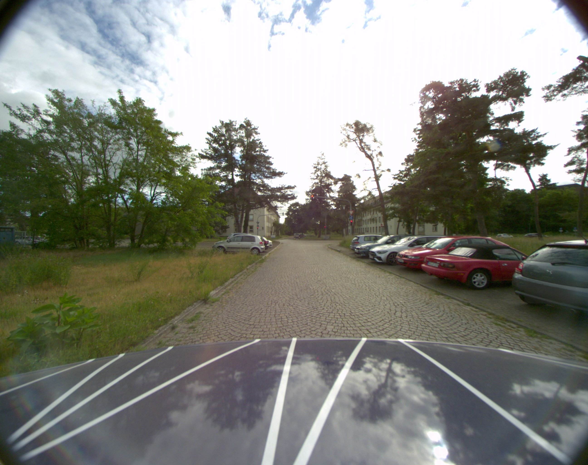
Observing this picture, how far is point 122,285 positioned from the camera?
650 centimetres

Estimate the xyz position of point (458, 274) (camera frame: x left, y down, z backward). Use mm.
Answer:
(-4526, 1095, -5719)

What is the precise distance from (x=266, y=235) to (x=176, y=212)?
50539 mm

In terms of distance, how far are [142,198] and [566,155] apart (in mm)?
64540

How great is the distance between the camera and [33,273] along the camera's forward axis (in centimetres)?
585

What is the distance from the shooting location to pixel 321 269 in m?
9.50

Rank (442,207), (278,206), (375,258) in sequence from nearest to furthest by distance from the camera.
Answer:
(375,258)
(442,207)
(278,206)

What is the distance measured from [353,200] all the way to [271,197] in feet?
86.9

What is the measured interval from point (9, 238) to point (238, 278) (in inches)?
620

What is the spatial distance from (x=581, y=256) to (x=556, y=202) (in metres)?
107

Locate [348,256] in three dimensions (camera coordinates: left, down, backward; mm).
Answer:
(-3936, 1599, -15184)

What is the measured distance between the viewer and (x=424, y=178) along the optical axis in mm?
17782

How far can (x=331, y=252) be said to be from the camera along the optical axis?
1805cm

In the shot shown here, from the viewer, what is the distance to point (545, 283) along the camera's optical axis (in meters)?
3.81

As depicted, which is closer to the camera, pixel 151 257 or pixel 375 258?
pixel 375 258

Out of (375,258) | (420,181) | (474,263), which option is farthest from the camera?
(420,181)

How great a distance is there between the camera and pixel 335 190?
6120 cm

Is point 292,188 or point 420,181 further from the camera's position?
point 292,188

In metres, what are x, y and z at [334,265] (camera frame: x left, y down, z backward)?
(-2.05, 1.60, -10.73)

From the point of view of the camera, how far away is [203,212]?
1396 cm

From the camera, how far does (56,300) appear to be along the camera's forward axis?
16.8 feet

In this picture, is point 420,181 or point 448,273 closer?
point 448,273

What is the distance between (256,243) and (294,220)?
57.3 meters
